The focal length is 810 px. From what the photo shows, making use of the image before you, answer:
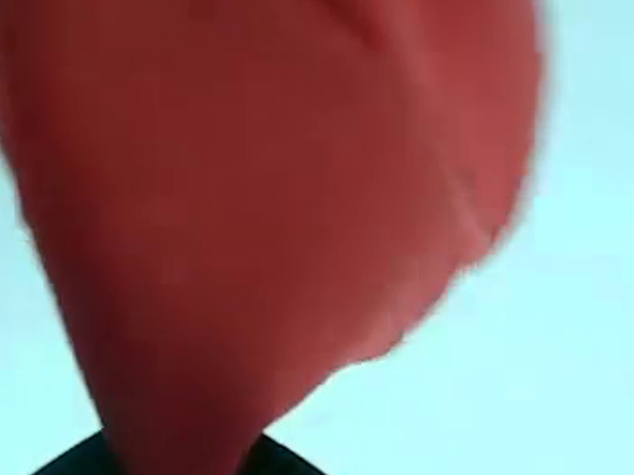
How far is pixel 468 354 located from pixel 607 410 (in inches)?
2.02

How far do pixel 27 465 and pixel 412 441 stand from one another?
0.373ft

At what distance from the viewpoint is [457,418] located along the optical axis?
9.75 inches

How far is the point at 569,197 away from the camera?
0.240m

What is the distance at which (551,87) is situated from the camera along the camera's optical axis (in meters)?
0.230

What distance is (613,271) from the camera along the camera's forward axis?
248mm

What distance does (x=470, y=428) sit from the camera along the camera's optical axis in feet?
0.818

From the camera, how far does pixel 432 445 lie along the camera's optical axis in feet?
0.814

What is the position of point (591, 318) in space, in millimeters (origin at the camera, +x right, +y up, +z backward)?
(81, -25, -250)

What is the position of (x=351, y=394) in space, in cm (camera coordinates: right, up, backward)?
(1.0, -4.6, -23.8)

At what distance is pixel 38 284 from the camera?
0.208m

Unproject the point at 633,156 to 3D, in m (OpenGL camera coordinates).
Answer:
(0.087, 0.022, -0.241)

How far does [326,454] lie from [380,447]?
0.017m

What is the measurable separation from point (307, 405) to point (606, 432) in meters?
0.097

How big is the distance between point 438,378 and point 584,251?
2.17 inches

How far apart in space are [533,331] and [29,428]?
5.84 inches

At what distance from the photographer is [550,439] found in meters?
0.257

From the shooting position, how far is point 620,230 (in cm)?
24.5
